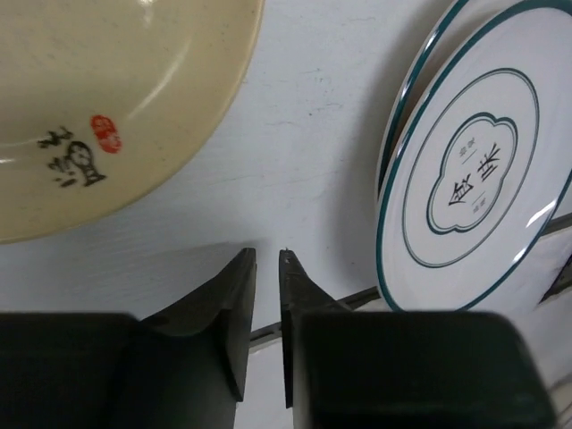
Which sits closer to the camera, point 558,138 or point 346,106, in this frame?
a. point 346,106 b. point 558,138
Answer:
a.
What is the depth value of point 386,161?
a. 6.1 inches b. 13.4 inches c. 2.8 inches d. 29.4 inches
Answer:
a.
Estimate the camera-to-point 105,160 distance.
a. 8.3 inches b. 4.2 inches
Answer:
b.
